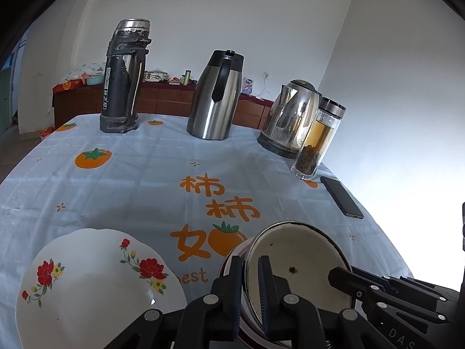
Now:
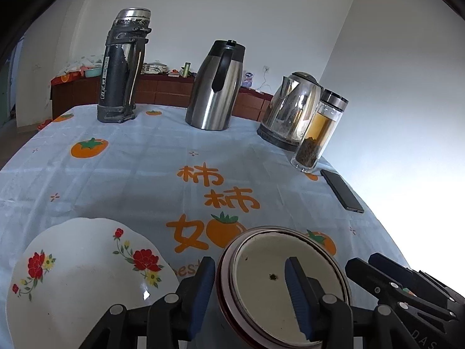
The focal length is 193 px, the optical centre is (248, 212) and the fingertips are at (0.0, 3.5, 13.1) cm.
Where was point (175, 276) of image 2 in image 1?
[179, 283]
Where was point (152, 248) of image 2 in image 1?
[157, 257]
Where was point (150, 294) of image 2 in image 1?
[156, 300]
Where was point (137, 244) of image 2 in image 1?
[143, 254]
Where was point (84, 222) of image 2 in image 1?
[92, 233]
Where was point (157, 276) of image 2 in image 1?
[162, 284]
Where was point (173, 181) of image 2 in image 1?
[175, 192]
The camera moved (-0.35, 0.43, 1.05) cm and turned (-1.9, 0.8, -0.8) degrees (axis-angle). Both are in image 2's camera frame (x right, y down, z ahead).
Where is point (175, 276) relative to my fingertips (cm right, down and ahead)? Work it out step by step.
Same point in image 1: (179, 283)
Lens distortion: too large to triangulate
Estimated depth: about 13.5 cm
Right of the camera: about -5.7 cm
Down from the camera: about 4.9 cm
Offset = (right, down, depth) - fingertips = (-5.7, 4.9, 13.5) - (0.0, 3.5, 13.1) = (-5.7, 1.4, 0.4) cm
Would the fingertips close on that exact spot? no
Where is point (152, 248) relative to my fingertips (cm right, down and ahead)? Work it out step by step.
Same point in image 1: (157, 257)
Lens distortion: too large to triangulate
Estimated depth: about 14.6 cm
Right of the camera: about -8.1 cm
Down from the camera: about 3.0 cm
Offset = (right, down, depth) - fingertips = (-8.1, 3.0, 14.6) - (0.0, 3.5, 13.1) = (-8.1, -0.5, 1.5) cm
Would the fingertips close on that exact spot? no
